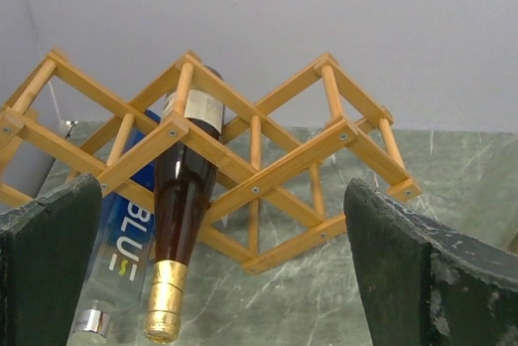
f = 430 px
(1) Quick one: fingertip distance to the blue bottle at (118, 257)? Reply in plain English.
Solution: My estimate: 0.327 metres.
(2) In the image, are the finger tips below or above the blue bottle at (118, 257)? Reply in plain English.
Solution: The finger tips appear above the blue bottle at (118, 257) in the image.
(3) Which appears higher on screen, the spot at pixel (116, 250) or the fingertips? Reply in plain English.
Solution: In the photo, the fingertips appear higher than the spot at pixel (116, 250).
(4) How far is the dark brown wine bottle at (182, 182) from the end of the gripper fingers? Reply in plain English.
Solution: My estimate: 0.291 metres.
